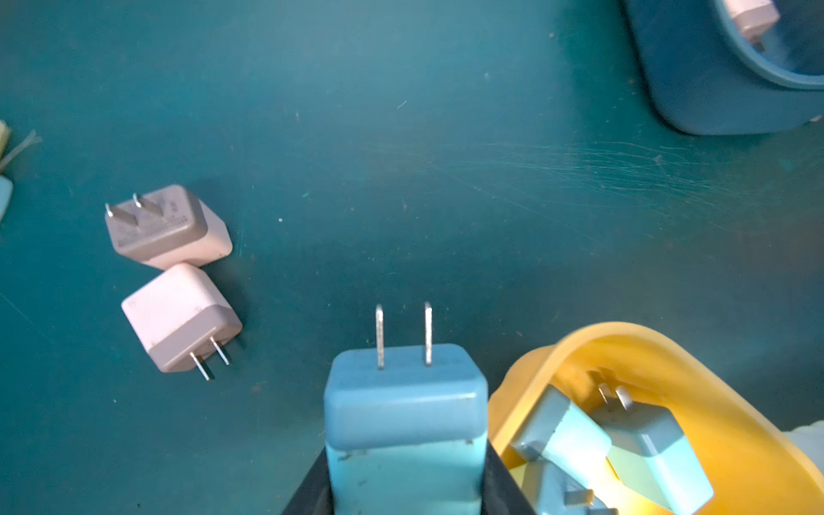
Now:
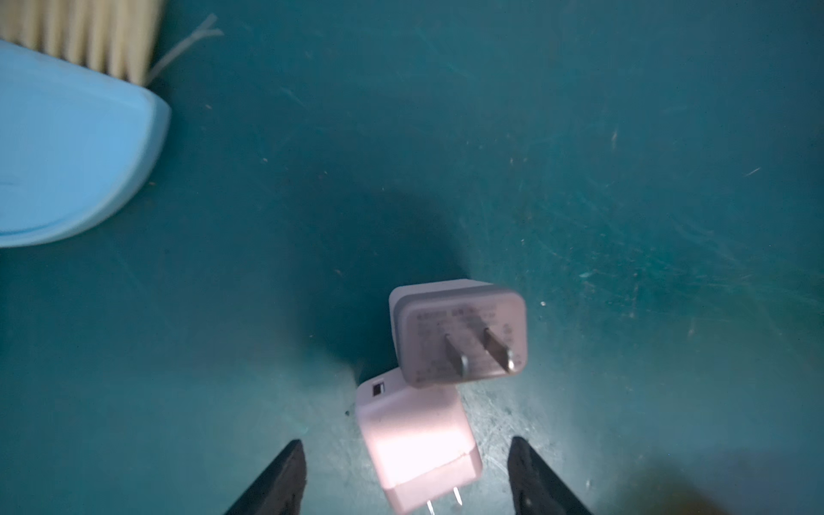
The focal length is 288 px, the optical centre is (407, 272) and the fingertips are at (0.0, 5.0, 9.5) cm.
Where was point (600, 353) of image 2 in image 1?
[338, 241]
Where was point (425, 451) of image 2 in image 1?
[171, 313]
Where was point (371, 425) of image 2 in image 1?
[129, 308]
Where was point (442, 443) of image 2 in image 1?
[179, 303]
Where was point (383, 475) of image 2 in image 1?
[142, 340]
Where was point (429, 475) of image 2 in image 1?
[180, 331]
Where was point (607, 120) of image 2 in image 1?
[289, 108]
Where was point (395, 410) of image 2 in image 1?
[143, 294]
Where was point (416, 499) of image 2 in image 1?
[176, 352]
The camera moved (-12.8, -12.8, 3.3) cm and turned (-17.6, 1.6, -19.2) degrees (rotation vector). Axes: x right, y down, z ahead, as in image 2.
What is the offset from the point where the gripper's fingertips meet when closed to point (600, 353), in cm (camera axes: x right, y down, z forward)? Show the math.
Match in image 1: (338, 241)
Lens distortion: small
With the camera's turn undone = (338, 241) rotated by (17.6, -1.6, 19.2) degrees = (354, 121)
Shift in x = 354 - 600 = -246 px
Pixels from centre = 354 - 407 = -53 px
Depth = (focal length * move right - pixels from centre * move ahead) / shift = (288 * (-12.8) - (-53) * 3.3) / (-246) = (-3686.4 - (-174.9)) / (-246) = -3511.5 / (-246) = 14.3 cm
Right of the camera: about 9.6 cm
Down from the camera: about 3.7 cm
Offset = (right, down, depth) - fingertips = (9.6, 3.7, 14.3) - (0.0, 5.0, 9.5) = (9.6, -1.3, 4.8) cm
Between the fingers? no
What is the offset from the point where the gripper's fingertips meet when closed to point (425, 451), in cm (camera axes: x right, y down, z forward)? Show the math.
Match in image 1: (171, 313)
Lens distortion: small
With the camera's turn undone = (171, 313) rotated by (17.6, -1.6, 19.2) degrees = (161, 137)
Shift in y = 137 - 451 = -314 px
Pixels from centre = 137 - 272 = -135 px
Depth = (focal length * move down - pixels from centre * move ahead) / shift = (288 * (-12.8) - (-135) * 3.3) / (-314) = (-3686.4 - (-445.5)) / (-314) = -3240.9 / (-314) = 10.3 cm
Right of the camera: about 0.7 cm
Down from the camera: about 5.9 cm
Offset = (right, down, depth) - fingertips = (0.7, 5.9, 10.3) - (0.0, 5.0, 9.5) = (0.7, 0.9, 0.8) cm
Between the fingers? maybe
